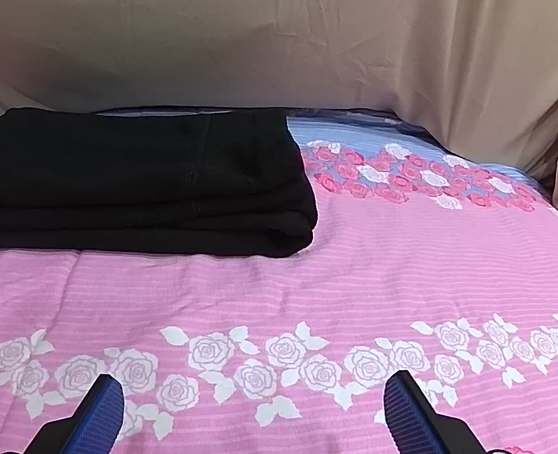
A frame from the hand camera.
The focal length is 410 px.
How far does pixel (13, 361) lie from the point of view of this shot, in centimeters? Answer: Somewhere near 15.0 centimeters.
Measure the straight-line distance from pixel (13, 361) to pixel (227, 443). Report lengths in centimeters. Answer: 10.4 centimeters or so.
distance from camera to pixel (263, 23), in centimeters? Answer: Its depth is about 40.8 centimeters.
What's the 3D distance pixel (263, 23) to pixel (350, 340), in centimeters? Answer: About 34.8 centimeters apart.
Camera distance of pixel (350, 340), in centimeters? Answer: Depth: 21.2 centimeters.
